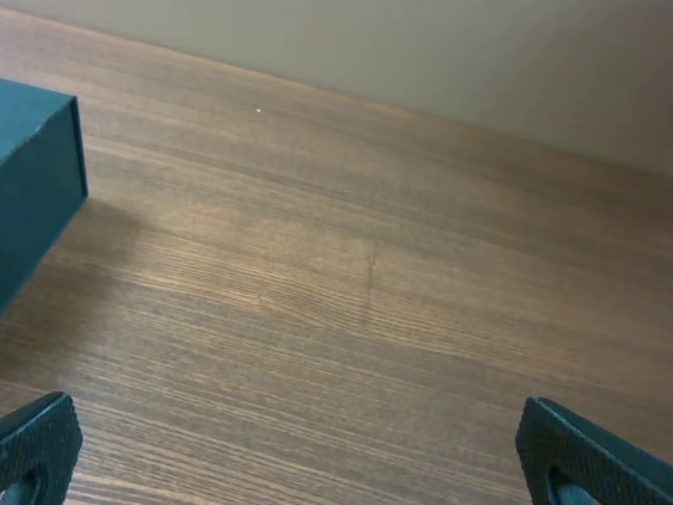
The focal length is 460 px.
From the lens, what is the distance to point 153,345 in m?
0.258

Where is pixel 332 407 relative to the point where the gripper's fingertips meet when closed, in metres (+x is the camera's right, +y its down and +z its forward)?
(0.005, 0.055, 0.168)

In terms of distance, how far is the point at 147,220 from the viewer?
1.081 feet

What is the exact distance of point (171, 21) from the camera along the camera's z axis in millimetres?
542

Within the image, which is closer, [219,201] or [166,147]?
[219,201]

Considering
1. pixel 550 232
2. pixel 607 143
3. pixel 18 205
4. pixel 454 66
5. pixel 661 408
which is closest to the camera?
pixel 18 205

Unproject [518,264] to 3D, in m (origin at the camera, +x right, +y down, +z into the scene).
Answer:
(0.159, 0.010, 0.415)

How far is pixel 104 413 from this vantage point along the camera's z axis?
22.3 centimetres

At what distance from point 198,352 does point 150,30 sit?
1.532 ft

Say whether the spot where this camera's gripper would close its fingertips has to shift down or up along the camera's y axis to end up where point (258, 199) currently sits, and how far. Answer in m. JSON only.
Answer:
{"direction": "up", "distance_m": 0.079}

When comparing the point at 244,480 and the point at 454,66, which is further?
the point at 454,66

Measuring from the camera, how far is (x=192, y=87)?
497mm

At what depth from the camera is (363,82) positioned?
1.931 ft

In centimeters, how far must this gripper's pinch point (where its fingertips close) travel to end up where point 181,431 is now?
16.2

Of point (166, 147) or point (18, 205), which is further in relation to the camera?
point (166, 147)

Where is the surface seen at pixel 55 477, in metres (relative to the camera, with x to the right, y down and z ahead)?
(-0.054, 0.043, 0.082)

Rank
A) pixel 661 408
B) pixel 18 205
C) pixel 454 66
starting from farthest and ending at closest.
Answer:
pixel 454 66, pixel 661 408, pixel 18 205

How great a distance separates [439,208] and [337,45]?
0.258 m

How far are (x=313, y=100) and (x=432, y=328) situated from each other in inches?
13.43

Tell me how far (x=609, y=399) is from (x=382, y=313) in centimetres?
16.5

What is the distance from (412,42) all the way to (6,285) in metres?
0.498

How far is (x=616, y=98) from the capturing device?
1.947 feet

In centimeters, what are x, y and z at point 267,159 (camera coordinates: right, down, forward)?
(-6.7, -8.9, 43.2)

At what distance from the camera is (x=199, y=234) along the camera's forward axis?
0.333 meters

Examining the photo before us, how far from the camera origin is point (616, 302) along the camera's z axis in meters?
0.413

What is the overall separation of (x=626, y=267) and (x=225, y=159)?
15.63 inches

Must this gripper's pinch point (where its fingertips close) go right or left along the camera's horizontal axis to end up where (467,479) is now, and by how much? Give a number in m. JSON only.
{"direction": "right", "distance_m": 0.079}
